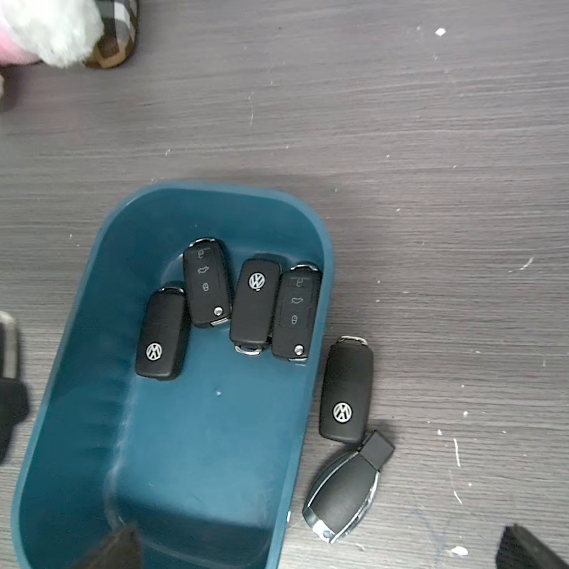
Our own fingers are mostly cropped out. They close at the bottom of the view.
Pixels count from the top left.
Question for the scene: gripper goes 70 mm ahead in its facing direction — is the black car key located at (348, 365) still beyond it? Yep.
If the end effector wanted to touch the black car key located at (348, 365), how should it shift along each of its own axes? Right 9 mm; down 46 mm; forward 157 mm.
